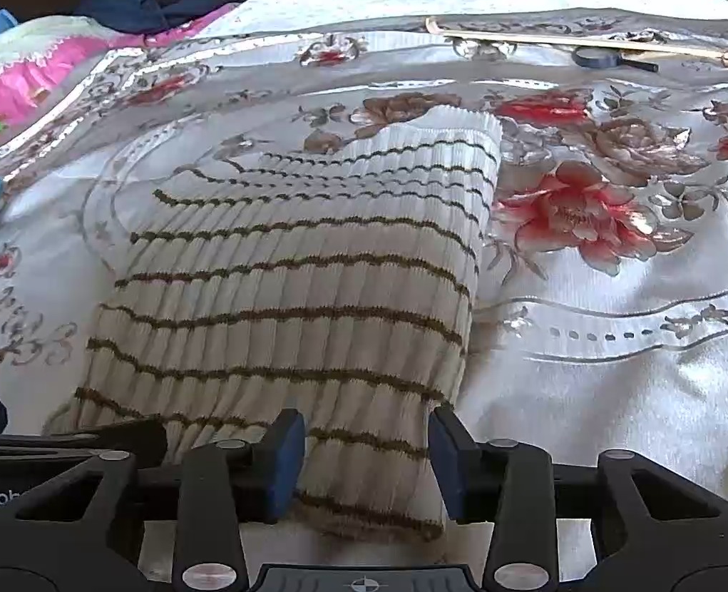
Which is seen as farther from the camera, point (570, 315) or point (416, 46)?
point (416, 46)

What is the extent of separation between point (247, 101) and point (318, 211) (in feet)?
1.344

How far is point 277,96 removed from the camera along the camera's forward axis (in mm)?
596

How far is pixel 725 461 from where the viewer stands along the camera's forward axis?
176mm

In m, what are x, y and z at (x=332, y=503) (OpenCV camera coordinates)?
(-0.011, 0.069, 0.169)

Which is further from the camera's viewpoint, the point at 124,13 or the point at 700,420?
the point at 124,13

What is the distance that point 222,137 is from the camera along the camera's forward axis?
0.482 meters

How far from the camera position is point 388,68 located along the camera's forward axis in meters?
0.617

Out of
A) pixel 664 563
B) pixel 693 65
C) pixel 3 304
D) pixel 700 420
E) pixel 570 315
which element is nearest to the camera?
pixel 664 563

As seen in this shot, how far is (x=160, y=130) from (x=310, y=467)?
0.438 metres

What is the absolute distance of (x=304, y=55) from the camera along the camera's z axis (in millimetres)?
691

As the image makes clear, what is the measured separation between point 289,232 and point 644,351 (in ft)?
0.591

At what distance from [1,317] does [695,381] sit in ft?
1.387

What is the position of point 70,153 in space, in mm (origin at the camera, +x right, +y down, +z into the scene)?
(-365, -176, 574)

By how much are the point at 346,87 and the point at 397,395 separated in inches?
17.11

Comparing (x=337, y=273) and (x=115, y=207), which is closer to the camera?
(x=337, y=273)

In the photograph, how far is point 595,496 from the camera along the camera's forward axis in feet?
0.265

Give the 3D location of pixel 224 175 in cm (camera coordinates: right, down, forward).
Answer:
(-8.5, -7.4, 31.2)

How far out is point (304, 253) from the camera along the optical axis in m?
0.234

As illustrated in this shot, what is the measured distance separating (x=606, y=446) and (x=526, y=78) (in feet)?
1.542

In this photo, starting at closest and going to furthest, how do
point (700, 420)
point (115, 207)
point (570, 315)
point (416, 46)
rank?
point (700, 420)
point (570, 315)
point (115, 207)
point (416, 46)

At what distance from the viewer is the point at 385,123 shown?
1.475 ft

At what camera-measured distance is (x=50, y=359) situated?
0.894 feet
